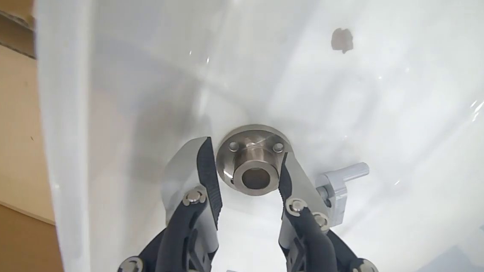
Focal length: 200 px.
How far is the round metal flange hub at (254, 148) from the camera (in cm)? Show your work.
Actual span ≈ 4.6 cm
Edges: (239, 190), (264, 125)
Apparent span = √((264 − 239)² + (190 − 125)²) = 70 px
Distance = focal length × actual span ÷ apparent span = 200 × 4.6 ÷ 70 = 13.1 cm
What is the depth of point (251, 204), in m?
0.172
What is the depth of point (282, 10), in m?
0.099
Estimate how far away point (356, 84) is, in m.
0.117
